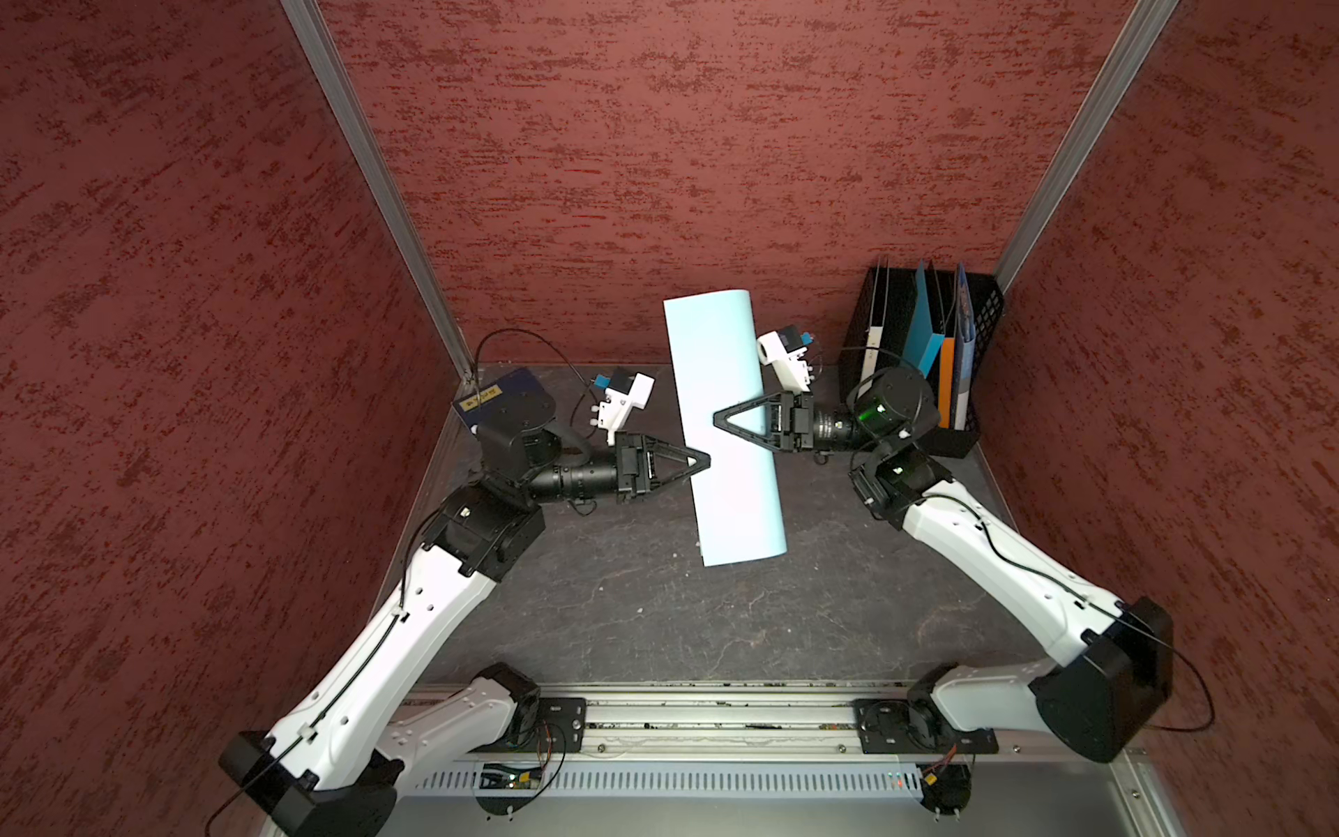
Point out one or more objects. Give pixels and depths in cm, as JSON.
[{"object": "orange book", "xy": [949, 344], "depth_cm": 88.5}, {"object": "dark blue box", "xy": [515, 404], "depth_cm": 46.8}, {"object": "aluminium front rail", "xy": [637, 743], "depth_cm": 74.3}, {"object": "blue patterned book", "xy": [964, 327], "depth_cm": 92.4}]
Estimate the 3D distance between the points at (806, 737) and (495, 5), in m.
1.147
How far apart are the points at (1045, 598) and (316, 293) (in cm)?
99.3
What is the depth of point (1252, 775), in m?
0.600
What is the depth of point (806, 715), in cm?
77.4
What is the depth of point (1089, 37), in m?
0.747
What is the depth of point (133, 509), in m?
0.514
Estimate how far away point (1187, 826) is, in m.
0.684
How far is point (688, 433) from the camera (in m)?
0.556
